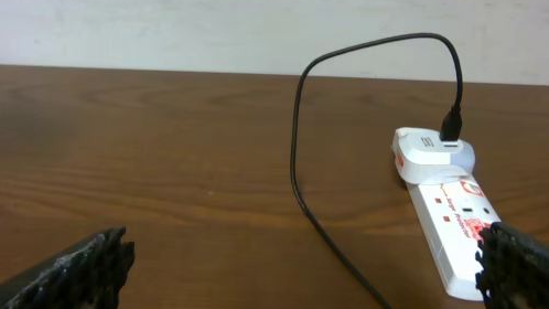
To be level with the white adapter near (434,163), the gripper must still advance 214 mm.
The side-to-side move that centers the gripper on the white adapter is 126 mm right.
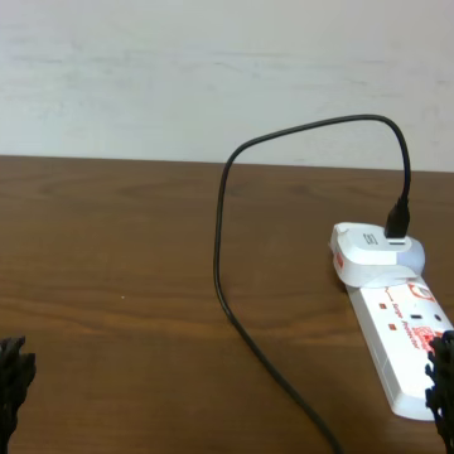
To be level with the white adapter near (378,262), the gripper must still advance 214 mm.
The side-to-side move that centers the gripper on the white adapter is 126 mm right.
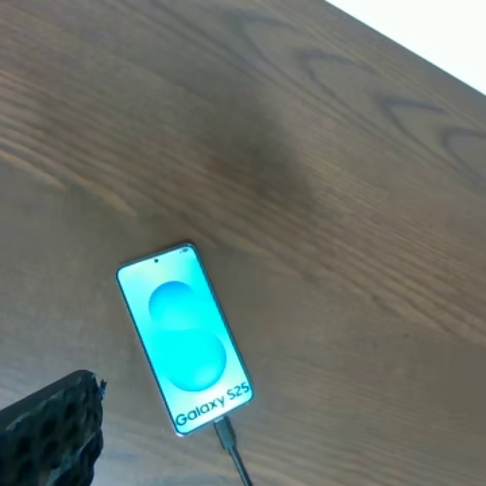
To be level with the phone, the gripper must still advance 228 mm.
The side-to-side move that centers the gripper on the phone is 106 mm left.
